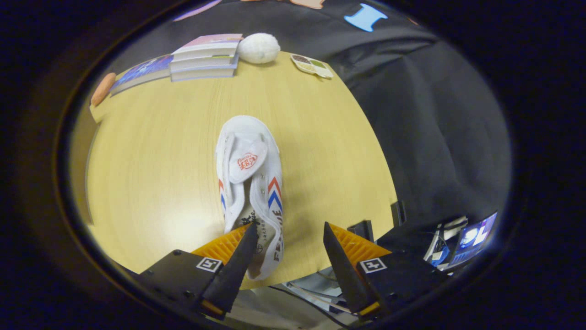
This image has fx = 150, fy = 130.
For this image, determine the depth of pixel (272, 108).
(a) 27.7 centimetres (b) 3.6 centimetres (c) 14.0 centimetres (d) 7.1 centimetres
a
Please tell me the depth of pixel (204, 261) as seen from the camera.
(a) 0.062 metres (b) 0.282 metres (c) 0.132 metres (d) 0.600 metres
a
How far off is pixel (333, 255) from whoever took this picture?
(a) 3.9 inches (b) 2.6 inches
a
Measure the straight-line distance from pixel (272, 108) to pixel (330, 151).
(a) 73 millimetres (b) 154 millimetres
b
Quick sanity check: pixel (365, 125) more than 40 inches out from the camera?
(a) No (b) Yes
a
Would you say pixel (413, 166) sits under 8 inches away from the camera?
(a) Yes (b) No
b
